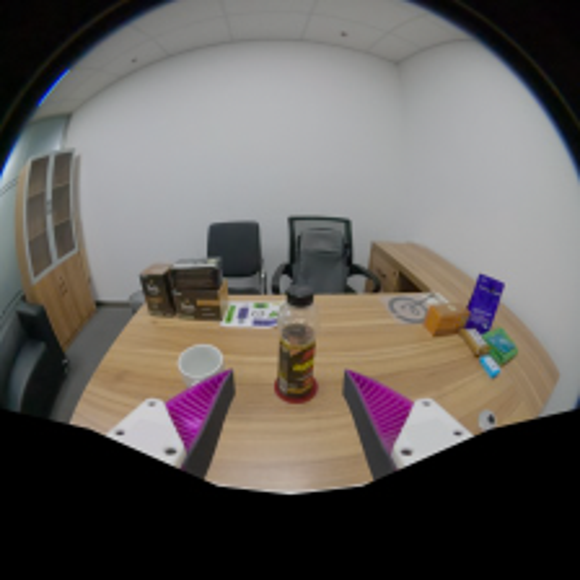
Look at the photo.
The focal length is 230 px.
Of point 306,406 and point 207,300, point 207,300 is higher.
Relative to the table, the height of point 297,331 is 180 mm.
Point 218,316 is 21 mm above the table.
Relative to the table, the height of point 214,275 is 148 mm.
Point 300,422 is 0 mm above the table.
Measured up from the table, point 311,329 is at 182 mm.
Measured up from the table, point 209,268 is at 167 mm.
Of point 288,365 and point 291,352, point 291,352 is higher.
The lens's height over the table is 387 mm.
